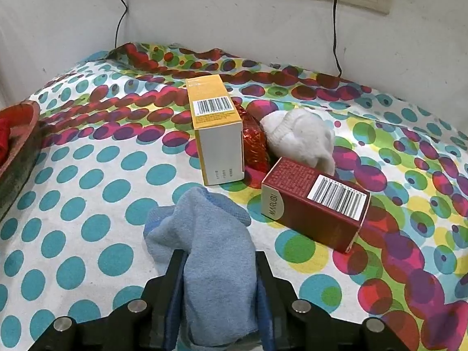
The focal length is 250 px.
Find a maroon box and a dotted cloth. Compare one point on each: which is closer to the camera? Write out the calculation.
Maroon box: pixel (318, 204), depth ≈ 12.8 cm
Dotted cloth: pixel (89, 220), depth ≈ 16.9 cm
Compare the depths: 12.8 < 16.9
Closer: maroon box
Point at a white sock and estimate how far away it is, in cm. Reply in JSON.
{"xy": [301, 139], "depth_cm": 15.3}
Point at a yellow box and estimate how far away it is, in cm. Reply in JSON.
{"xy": [216, 131], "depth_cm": 14.9}
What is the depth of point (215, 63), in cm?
33.9
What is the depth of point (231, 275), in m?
0.10
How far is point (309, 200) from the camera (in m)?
0.13
